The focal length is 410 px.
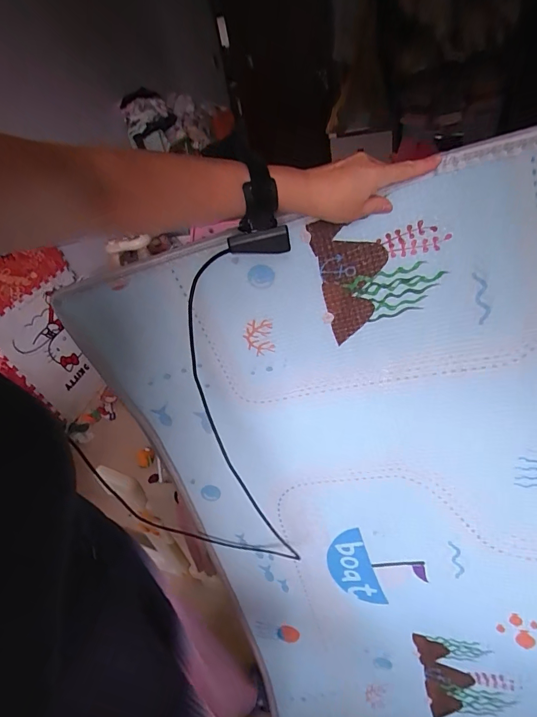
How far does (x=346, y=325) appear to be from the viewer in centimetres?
61.7

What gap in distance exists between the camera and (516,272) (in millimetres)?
515

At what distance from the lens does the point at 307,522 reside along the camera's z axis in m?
0.79

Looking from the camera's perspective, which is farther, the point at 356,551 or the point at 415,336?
the point at 356,551

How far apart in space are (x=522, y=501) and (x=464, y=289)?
1.154 feet

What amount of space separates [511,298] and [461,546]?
437 millimetres

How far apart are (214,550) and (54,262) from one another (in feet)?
5.66

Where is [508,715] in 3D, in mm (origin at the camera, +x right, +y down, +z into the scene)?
(484, 719, 819)

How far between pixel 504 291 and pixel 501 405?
177 mm

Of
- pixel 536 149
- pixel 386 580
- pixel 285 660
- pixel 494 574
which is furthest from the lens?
pixel 285 660

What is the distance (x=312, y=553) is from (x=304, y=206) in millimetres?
659

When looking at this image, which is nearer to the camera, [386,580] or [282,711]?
[386,580]

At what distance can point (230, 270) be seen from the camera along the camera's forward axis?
0.56m

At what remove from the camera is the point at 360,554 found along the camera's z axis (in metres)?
0.78

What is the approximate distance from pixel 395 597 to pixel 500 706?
0.32 m

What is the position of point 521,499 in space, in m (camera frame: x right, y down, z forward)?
(0.395, 0.219, 0.634)

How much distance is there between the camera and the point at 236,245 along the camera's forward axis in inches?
18.41

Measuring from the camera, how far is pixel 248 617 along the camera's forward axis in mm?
926

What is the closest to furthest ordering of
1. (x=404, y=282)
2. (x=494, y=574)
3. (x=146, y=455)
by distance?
(x=404, y=282) → (x=494, y=574) → (x=146, y=455)

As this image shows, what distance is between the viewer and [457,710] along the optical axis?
2.772 ft

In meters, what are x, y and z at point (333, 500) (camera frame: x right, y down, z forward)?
(0.120, 0.261, 0.749)

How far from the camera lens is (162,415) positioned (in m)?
0.71
